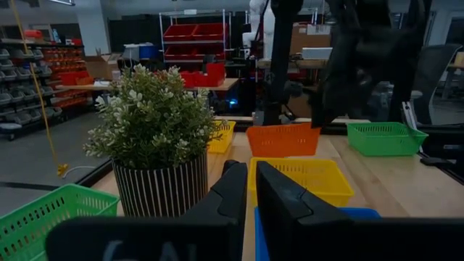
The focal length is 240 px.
The potted plant: how far in front of the fingers, along the direction the hand points, in mm? Just the number.
163

what sideways move puts the gripper in line with the potted plant, in mm? Just the number. Use signs: + is right.
-99

